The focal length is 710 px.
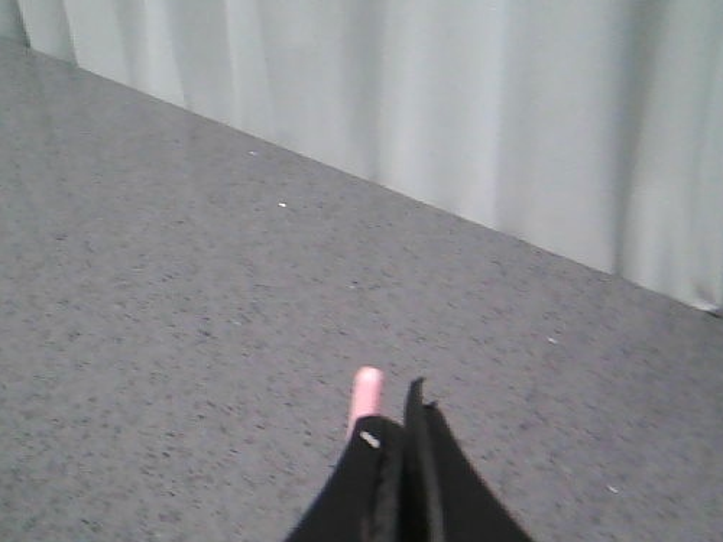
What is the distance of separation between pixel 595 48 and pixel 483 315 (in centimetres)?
21.1

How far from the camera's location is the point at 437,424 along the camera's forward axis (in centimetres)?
10.8

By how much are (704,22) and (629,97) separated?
7.1 centimetres

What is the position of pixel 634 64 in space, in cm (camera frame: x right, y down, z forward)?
(19.4, -14.7, 50.4)

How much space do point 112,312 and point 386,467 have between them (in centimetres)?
50.3

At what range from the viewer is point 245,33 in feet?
2.309

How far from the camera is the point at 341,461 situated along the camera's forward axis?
9.6 cm

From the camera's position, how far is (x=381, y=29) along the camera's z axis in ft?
2.034

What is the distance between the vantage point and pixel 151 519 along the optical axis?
0.416 meters

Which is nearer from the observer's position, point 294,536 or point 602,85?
point 294,536

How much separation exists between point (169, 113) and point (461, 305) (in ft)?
1.478

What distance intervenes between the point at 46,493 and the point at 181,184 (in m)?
0.351

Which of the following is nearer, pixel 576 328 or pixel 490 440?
pixel 490 440

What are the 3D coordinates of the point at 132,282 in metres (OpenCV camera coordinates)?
(-0.185, 0.009, 0.585)

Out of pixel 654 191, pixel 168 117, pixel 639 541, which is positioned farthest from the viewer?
pixel 168 117

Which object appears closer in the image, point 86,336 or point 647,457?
point 647,457

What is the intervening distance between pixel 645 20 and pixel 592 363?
0.793 feet

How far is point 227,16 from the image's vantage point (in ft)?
2.325

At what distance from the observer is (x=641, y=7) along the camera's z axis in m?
0.482

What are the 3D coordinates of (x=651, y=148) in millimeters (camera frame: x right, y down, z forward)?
(220, -93, 536)

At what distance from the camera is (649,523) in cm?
40.9

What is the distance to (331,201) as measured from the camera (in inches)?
26.79

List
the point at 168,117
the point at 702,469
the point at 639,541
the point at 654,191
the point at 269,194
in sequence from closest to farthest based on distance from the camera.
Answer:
1. the point at 639,541
2. the point at 702,469
3. the point at 654,191
4. the point at 269,194
5. the point at 168,117
